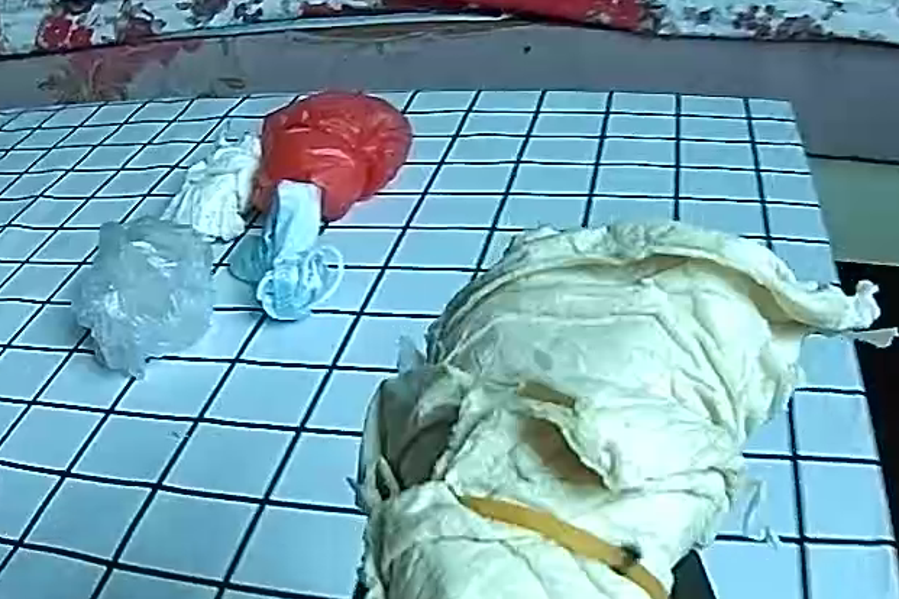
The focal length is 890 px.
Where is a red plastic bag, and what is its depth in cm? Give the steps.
Position in the image: (343, 141)
Edge pixels: (260, 147), (401, 164)
Size in the image = sqrt((401 - 260)^2 + (164 - 147)^2) = 142 px
True size ≈ 7.6 cm
Distance = focal length * true size / size in the image = 890 * 7.6 / 142 = 47.6 cm
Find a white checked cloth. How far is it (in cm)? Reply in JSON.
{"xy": [78, 572], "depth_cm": 27.4}
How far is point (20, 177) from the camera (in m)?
0.552
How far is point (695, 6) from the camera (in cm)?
60.2
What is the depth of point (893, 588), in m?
0.249
